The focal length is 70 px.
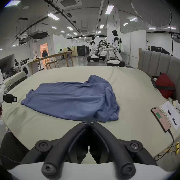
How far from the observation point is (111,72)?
2.387 feet

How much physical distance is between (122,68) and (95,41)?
3259mm

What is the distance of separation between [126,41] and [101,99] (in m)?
3.72

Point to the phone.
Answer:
(160,119)

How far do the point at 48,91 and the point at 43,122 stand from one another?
10.29 inches

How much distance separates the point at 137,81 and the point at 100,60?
417.5 cm

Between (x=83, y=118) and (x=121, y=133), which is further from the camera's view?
(x=83, y=118)

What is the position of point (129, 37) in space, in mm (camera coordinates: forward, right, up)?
(2130, 1866, 2478)

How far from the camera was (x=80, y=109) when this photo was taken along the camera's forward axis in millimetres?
291

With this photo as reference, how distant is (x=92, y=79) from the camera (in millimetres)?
483

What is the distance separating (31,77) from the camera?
0.85m

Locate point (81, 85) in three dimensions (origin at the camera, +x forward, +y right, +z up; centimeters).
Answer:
(47.2, -6.4, 3.4)

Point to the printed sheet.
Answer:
[172,114]

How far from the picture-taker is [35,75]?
0.87 metres

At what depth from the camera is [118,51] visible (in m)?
2.05

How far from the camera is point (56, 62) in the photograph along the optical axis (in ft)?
9.28

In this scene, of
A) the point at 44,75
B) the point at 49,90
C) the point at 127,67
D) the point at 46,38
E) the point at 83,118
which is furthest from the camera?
the point at 46,38

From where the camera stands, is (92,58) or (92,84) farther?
(92,58)

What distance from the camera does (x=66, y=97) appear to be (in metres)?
0.37
